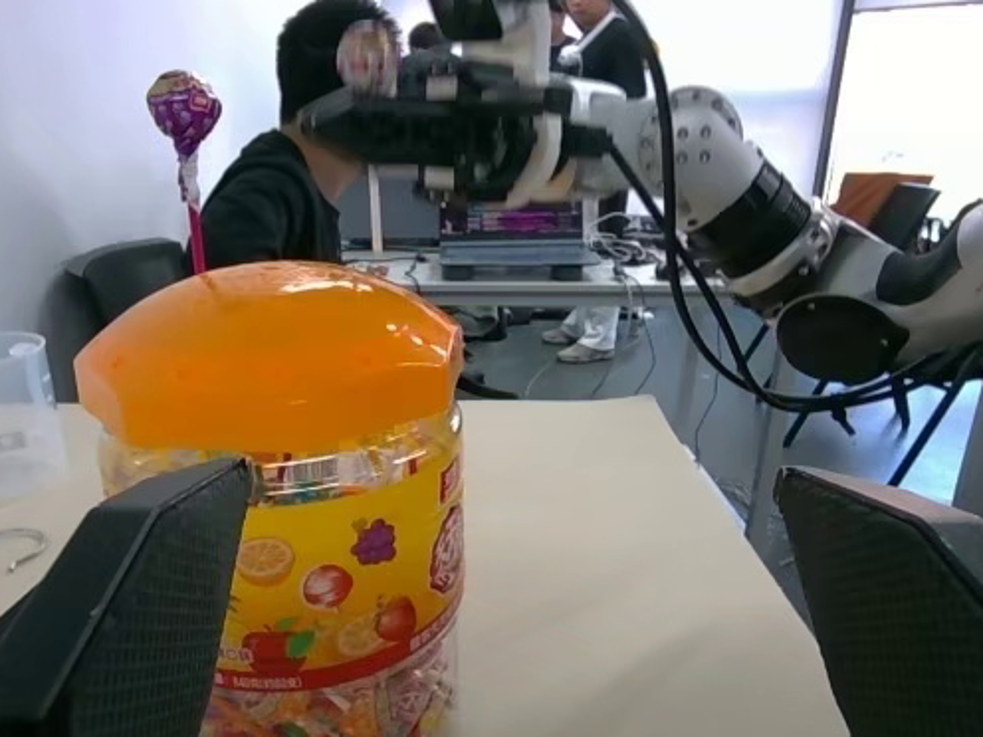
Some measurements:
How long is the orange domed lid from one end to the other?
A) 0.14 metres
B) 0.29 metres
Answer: A) 0.14 metres
